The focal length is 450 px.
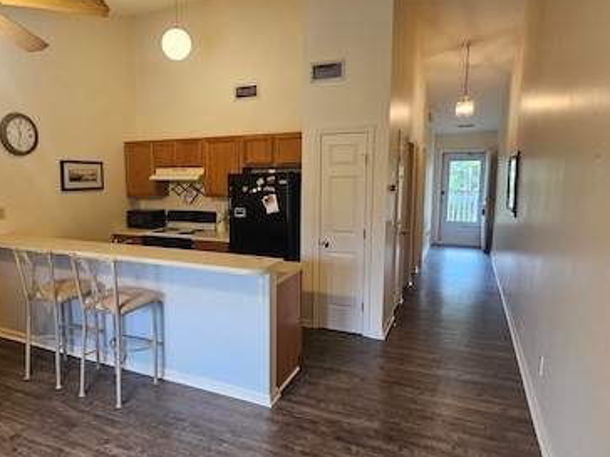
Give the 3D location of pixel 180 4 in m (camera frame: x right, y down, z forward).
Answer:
(-1.46, -2.59, 5.02)

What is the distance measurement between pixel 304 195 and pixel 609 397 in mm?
3060

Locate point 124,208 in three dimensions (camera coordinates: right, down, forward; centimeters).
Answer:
(-237, -27, 559)

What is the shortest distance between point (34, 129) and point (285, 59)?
277 cm

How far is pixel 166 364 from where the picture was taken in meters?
3.29

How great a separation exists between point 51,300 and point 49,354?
0.93m

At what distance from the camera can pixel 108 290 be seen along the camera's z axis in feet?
9.84

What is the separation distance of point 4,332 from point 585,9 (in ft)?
16.2

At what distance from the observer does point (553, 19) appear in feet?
10.6

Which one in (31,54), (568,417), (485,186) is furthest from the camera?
(485,186)

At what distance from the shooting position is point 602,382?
1.80 meters

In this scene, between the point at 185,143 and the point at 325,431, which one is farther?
the point at 185,143

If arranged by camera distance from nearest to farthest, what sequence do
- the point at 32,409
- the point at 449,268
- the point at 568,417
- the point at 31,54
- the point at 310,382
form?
the point at 568,417 < the point at 32,409 < the point at 310,382 < the point at 31,54 < the point at 449,268

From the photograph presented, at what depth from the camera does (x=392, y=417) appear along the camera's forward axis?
9.80 feet

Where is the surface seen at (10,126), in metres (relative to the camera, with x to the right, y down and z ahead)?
(-2.88, -1.01, 3.99)

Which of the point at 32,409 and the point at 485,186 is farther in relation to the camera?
the point at 485,186

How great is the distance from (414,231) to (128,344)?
4879 millimetres

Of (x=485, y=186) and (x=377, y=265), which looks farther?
(x=485, y=186)

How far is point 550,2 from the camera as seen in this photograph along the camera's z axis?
339cm

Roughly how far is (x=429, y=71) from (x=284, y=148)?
3730mm

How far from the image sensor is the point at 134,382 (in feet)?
10.6

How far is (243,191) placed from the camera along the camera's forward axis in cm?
466

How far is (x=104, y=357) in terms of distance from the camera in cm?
349
